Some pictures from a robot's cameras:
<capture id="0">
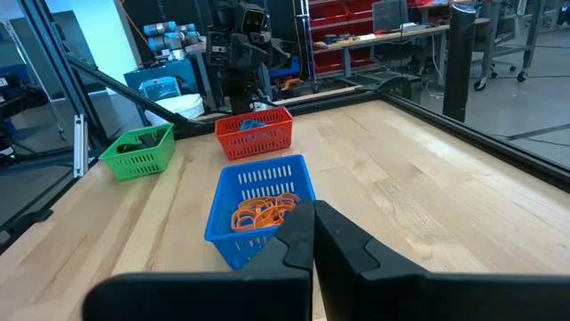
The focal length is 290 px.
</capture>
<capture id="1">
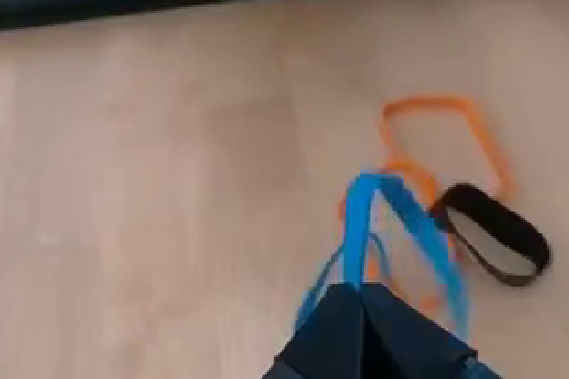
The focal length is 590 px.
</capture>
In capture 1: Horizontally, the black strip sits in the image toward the right.
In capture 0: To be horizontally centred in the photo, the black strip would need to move left.
